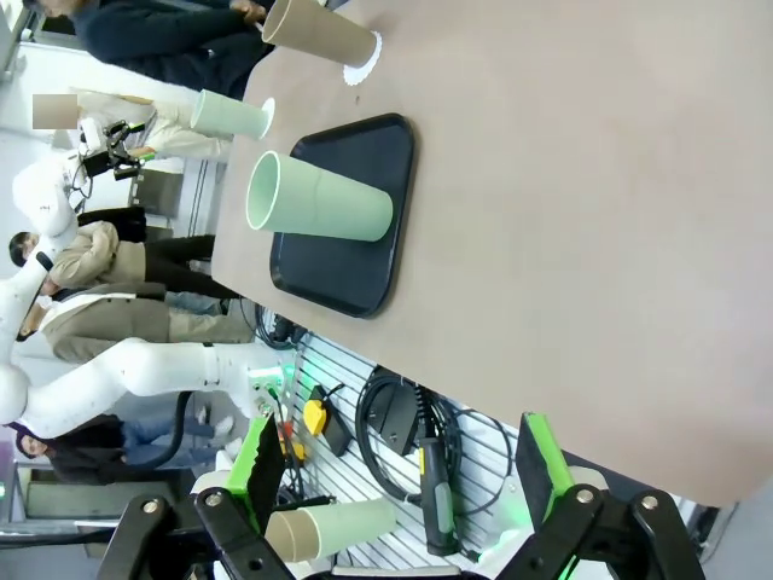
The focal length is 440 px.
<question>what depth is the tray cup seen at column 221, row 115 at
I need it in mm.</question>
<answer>816 mm</answer>
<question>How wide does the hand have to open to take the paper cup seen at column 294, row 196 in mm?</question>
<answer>73 mm</answer>
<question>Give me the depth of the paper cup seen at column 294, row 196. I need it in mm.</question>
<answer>430 mm</answer>
